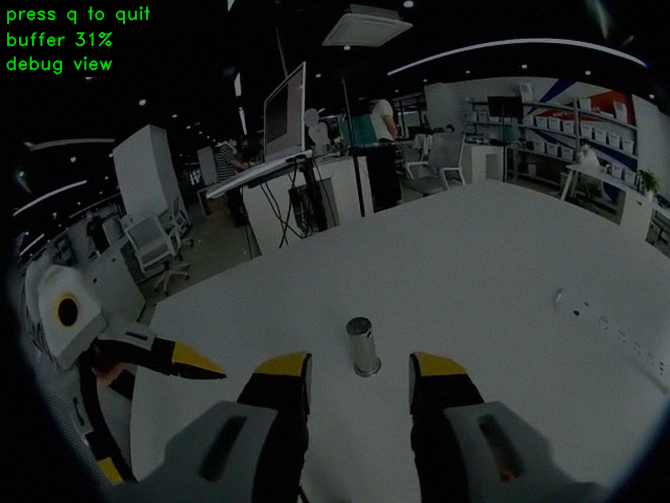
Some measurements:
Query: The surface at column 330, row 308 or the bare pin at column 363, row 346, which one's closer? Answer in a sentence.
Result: I'd say the bare pin at column 363, row 346.
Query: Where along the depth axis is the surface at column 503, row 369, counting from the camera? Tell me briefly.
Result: Roughly 0.154 metres from the viewpoint.
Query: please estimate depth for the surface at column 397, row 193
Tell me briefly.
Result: 2.388 metres, roughly.
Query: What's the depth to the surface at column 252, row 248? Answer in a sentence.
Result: The depth is 2.411 metres.
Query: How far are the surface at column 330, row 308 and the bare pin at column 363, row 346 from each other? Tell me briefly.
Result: Straight line: 0.119 metres.
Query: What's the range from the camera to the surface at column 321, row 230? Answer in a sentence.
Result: Its depth is about 0.781 metres.
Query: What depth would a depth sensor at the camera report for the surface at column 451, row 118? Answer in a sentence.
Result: The depth is 4.503 metres.
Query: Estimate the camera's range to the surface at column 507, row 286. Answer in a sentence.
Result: It's about 0.247 metres away.
